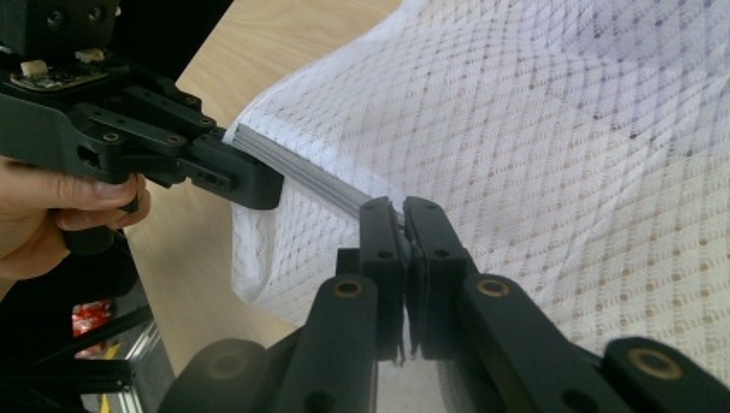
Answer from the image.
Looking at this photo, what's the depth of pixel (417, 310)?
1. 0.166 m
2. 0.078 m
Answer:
2
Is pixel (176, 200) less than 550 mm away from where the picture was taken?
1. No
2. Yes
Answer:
2
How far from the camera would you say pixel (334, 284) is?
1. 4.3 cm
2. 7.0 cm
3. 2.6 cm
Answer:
2
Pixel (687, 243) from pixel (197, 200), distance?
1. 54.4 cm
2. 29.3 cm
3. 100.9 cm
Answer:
2
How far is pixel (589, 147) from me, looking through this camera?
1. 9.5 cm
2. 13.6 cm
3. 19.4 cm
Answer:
2
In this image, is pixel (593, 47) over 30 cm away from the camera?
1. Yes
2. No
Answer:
2
